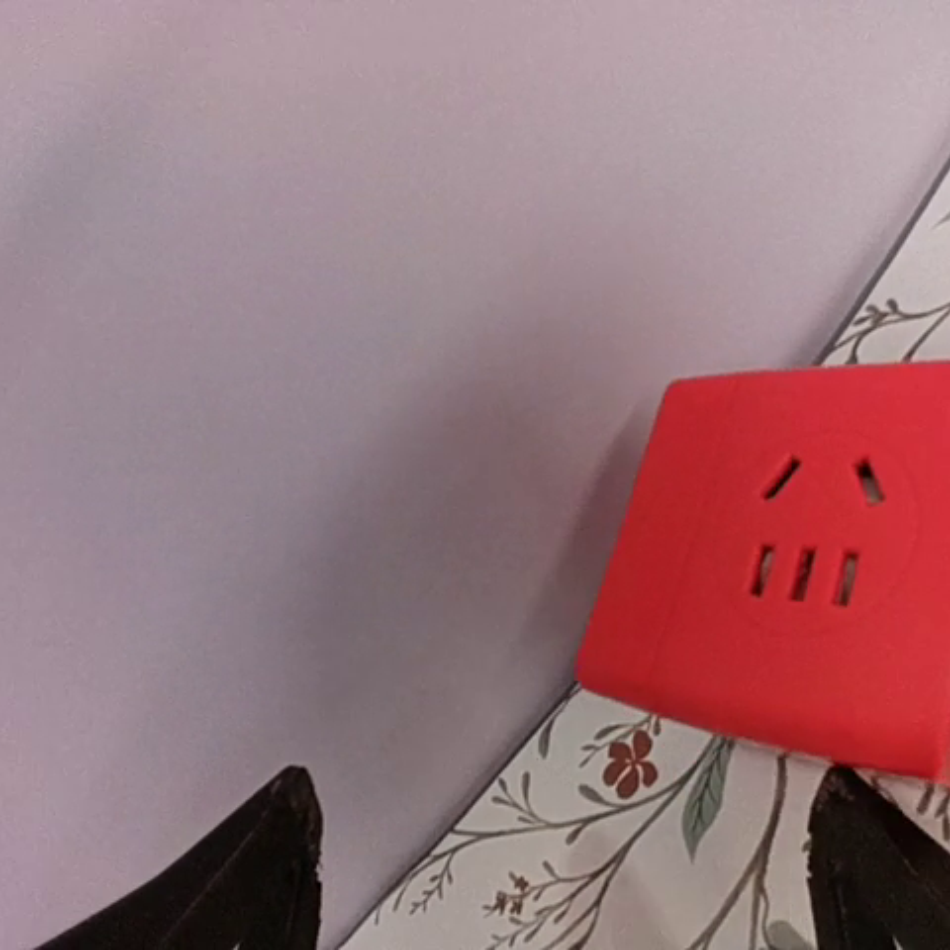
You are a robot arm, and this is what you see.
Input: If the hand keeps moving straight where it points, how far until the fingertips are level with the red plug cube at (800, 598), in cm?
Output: Approximately 0.7 cm.
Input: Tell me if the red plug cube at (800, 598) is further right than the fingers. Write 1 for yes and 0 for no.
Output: 1
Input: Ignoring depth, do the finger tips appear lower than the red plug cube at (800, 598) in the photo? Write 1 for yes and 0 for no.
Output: 1.
